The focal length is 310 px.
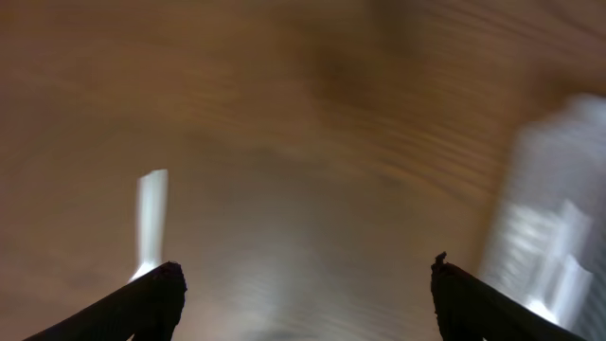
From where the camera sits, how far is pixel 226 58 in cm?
34.7

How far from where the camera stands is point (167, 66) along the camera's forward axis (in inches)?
13.73

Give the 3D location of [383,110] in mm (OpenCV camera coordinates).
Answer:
(87, -67, 341)

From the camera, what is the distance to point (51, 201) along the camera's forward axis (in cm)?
34.8

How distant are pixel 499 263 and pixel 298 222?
22.3 cm

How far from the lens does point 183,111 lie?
0.347 m

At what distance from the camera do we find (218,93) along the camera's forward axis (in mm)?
346

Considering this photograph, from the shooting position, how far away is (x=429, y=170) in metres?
0.338

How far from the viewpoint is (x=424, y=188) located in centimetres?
33.7

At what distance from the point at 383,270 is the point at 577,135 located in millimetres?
259

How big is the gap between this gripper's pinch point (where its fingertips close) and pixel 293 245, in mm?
249

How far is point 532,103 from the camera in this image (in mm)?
337

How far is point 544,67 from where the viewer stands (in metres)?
0.338

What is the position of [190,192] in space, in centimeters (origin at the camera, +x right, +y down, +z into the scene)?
(-12.8, 2.4, 34.4)

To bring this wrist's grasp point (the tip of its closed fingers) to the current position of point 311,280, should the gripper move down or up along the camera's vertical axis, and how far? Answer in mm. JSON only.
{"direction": "down", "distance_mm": 87}

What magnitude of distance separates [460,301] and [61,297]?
0.428 metres

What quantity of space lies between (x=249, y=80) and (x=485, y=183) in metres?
0.285

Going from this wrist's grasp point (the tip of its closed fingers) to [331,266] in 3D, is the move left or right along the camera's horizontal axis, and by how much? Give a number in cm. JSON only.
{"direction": "right", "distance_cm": 3.1}

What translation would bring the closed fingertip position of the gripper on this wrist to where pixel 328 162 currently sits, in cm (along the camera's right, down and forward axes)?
(2.7, -4.3, 24.6)

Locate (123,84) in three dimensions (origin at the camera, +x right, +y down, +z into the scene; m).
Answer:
(-0.208, -0.099, 0.349)

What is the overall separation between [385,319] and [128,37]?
16.97 inches

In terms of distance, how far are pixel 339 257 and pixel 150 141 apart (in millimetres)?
249
